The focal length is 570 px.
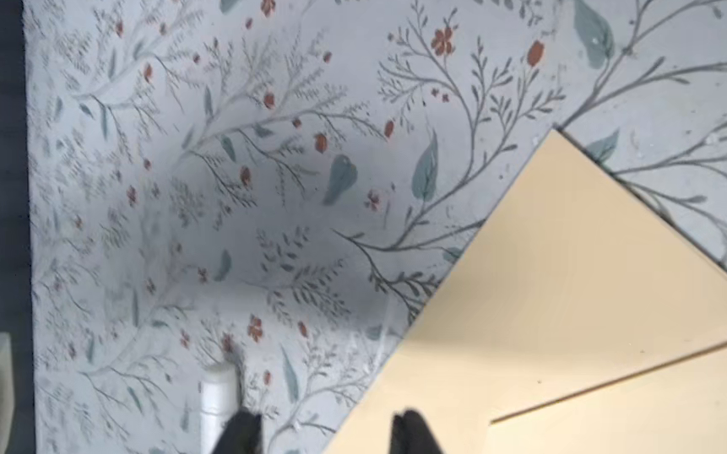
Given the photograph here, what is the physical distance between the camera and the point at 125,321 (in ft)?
1.707

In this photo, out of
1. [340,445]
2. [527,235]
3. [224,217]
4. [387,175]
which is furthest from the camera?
[224,217]

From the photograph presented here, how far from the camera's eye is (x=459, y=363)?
275 millimetres

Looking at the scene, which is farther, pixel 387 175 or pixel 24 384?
pixel 24 384

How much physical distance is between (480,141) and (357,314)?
0.116m

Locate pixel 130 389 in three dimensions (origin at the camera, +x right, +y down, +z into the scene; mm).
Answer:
(-206, 129, 519)

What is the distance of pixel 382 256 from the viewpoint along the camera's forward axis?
1.000 ft

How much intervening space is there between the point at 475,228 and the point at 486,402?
0.070m

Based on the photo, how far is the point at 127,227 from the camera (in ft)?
1.669

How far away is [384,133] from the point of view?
0.295 metres

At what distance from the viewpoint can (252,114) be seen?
1.216 feet

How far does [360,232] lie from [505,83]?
111 millimetres

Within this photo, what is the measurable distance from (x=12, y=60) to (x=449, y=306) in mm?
757

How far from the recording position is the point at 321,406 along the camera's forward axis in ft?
1.137

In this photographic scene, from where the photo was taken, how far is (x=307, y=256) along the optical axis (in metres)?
0.345

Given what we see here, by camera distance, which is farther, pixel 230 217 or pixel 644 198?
pixel 230 217

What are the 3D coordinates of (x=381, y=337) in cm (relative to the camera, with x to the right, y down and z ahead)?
(0.8, 5.1, 31.0)

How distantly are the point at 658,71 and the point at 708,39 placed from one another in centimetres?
1.8

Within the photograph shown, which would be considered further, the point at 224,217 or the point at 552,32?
the point at 224,217

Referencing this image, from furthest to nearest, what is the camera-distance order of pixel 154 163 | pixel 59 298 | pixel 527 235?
pixel 59 298 → pixel 154 163 → pixel 527 235

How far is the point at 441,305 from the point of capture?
0.280m

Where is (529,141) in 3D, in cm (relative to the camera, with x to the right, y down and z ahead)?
(6.9, -3.5, 24.2)

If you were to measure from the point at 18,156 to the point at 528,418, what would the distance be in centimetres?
75.8
